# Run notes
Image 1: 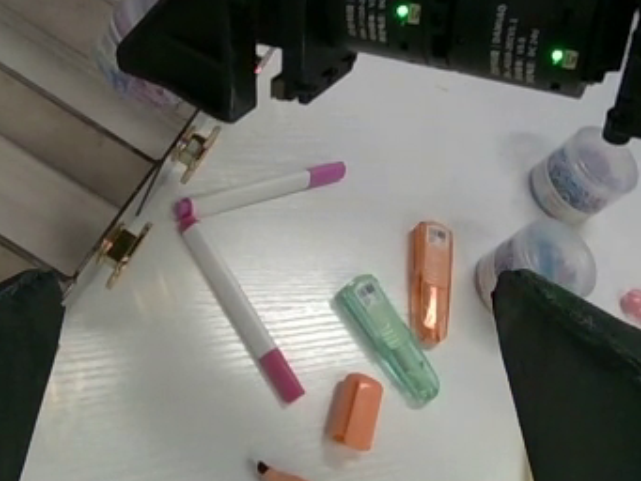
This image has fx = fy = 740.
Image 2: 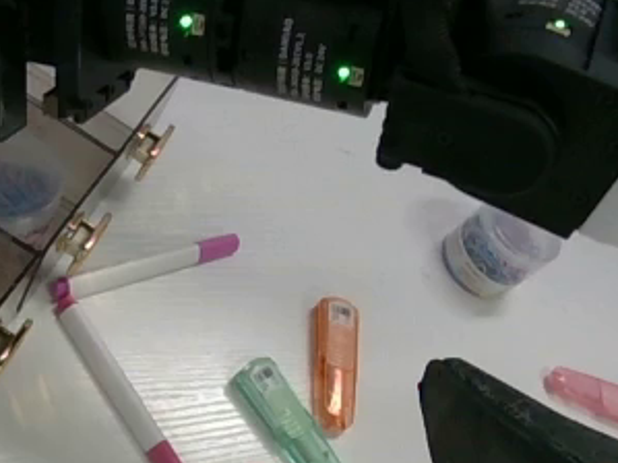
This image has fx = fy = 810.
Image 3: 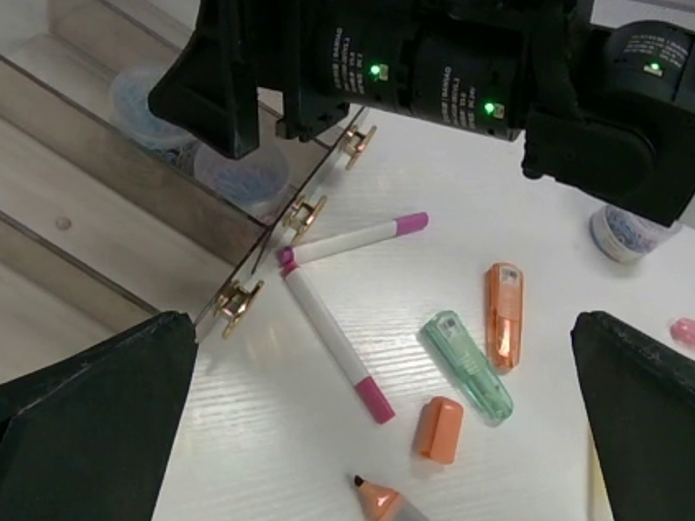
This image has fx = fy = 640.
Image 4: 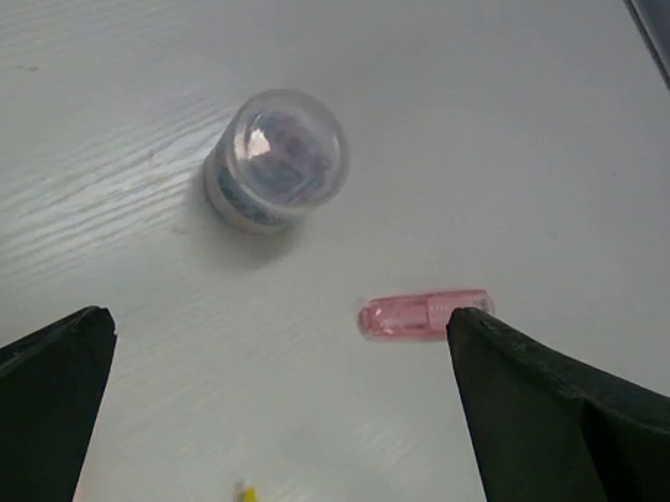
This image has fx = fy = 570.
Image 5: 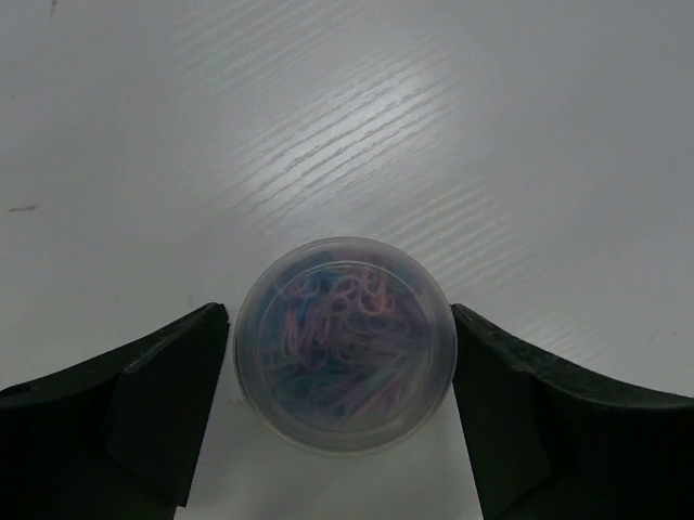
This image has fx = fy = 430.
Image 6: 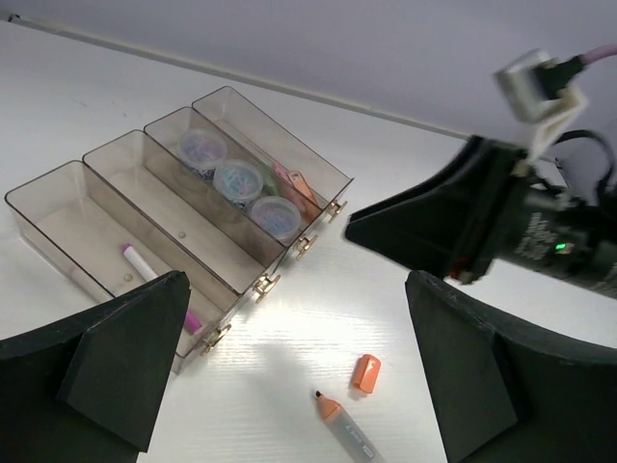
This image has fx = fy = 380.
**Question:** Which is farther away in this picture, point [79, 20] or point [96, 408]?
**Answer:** point [79, 20]

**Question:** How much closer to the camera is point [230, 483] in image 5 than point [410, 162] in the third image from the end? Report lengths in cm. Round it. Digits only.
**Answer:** 20

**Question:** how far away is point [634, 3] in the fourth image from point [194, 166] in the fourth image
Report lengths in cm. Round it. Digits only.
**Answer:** 42

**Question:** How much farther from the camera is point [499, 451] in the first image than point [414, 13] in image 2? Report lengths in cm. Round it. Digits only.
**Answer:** 20

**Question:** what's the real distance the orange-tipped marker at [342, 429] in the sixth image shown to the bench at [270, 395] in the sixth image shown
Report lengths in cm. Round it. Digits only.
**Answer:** 8

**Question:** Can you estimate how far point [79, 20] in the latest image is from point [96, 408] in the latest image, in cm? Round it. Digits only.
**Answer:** 69

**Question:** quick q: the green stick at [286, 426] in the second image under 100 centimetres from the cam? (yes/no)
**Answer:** yes

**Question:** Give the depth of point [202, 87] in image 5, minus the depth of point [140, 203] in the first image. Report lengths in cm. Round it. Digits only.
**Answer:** -23

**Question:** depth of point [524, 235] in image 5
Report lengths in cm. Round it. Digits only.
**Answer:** 17

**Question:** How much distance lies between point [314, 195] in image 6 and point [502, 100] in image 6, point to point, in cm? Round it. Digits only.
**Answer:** 50

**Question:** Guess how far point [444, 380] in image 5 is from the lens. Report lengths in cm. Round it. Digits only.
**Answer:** 11

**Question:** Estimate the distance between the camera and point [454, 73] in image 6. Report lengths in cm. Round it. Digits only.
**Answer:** 71

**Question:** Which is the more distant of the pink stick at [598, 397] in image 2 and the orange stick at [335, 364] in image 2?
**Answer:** pink stick

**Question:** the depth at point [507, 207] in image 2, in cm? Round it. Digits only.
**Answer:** 28

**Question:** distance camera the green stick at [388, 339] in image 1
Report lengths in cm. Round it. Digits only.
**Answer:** 45

